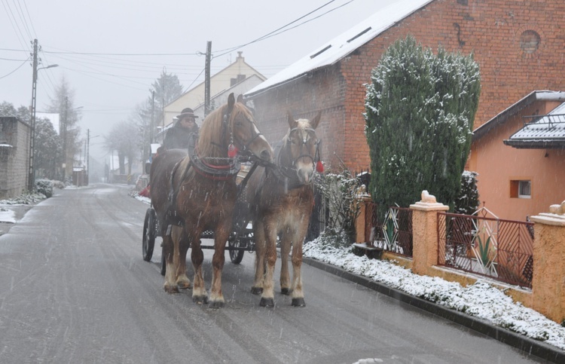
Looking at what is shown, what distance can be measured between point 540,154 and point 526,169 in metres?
0.52

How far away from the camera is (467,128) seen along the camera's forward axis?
32.4ft

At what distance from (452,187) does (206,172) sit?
4713mm

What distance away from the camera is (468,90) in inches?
394

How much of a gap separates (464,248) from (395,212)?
1.85 m

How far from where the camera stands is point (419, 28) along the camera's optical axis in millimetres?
16250

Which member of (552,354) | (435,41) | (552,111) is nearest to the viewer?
(552,354)

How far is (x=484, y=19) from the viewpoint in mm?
16766

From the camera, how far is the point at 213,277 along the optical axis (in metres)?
7.24

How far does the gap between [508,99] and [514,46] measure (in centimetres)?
155

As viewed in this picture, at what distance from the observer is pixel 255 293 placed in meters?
8.10

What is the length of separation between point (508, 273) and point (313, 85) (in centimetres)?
1122

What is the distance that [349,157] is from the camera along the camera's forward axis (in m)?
15.4

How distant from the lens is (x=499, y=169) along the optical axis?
12.2 metres

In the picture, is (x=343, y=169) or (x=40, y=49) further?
(x=40, y=49)

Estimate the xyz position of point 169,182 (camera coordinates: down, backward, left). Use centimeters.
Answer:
(1, -847, 162)

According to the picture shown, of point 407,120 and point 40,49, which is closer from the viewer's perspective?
point 407,120

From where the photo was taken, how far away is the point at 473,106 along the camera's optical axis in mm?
10070

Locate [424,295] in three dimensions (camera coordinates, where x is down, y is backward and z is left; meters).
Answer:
(1.49, -7.78, -1.87)

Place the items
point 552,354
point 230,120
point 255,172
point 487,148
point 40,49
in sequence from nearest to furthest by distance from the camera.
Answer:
point 552,354 < point 230,120 < point 255,172 < point 487,148 < point 40,49

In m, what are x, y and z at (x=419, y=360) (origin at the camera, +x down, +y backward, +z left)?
(1.61, -5.32, -1.23)

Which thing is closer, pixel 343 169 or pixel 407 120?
pixel 407 120

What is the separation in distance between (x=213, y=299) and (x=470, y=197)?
5.71 metres
